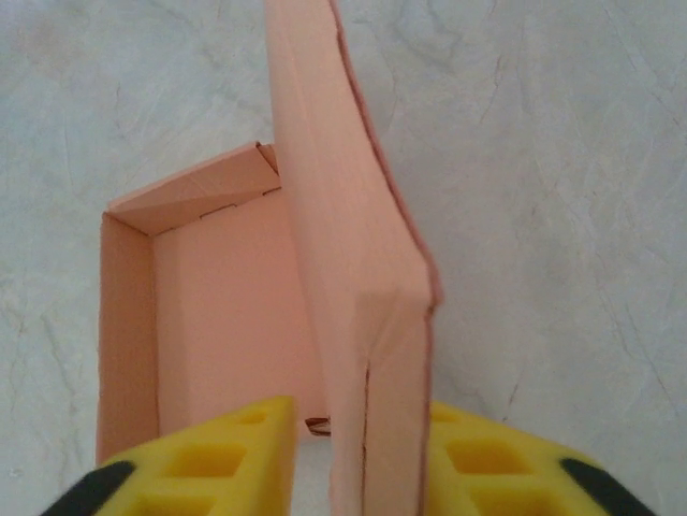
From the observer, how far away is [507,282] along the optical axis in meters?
0.206

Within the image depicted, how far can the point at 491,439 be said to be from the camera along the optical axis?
2.77 inches

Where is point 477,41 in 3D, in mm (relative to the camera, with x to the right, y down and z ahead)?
(87, -136, 262)

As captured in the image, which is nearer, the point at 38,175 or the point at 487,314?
the point at 487,314

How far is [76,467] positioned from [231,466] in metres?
0.226

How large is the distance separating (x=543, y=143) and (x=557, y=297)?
0.085 m

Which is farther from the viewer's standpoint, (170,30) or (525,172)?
(170,30)

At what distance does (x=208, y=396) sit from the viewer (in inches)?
9.00

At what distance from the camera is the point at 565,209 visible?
21.1 cm

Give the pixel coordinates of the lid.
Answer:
(354, 269)

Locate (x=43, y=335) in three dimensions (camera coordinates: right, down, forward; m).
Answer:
(-0.195, 0.051, 0.277)

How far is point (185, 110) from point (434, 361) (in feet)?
0.834

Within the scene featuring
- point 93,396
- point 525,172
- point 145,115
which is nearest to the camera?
point 525,172

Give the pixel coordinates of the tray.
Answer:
(215, 312)

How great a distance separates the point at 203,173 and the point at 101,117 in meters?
0.172

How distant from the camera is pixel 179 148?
0.302m

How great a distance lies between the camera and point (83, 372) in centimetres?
25.8

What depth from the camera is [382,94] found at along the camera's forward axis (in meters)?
0.268

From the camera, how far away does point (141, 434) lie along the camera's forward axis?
217 millimetres
